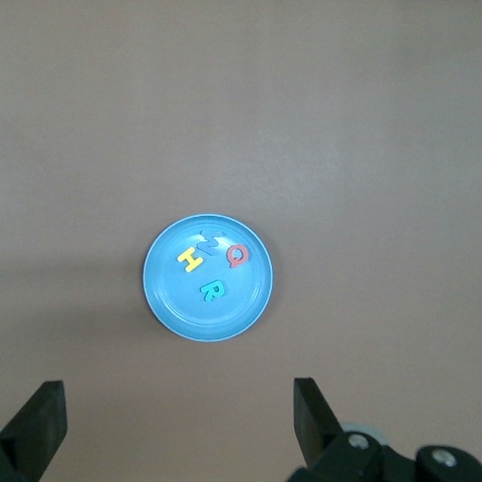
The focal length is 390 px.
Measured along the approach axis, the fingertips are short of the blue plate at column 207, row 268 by 44.7 centimeters.
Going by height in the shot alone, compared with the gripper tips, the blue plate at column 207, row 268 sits higher.
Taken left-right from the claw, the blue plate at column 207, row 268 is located 1.7 centimeters right.
